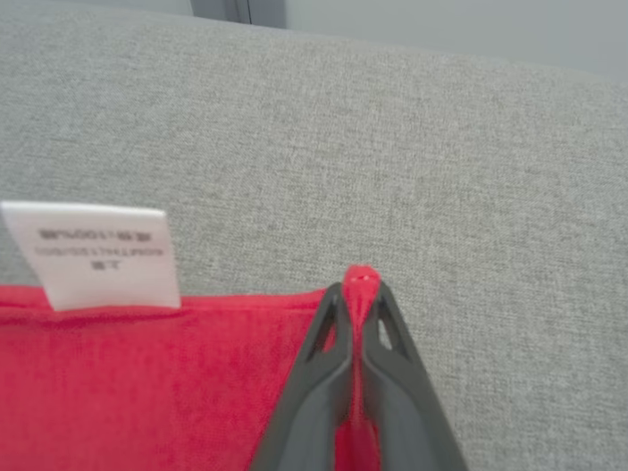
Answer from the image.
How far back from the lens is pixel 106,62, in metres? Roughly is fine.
Approximately 0.21 m.

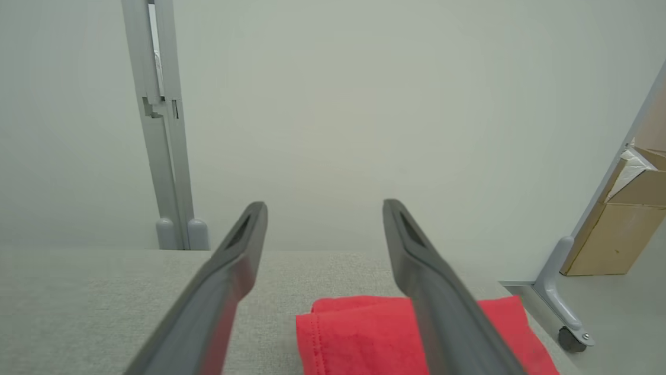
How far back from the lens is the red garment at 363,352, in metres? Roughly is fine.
Approximately 0.21 m.

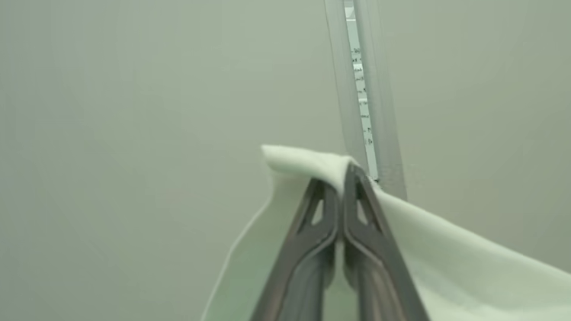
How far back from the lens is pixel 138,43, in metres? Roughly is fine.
Approximately 0.49 m.

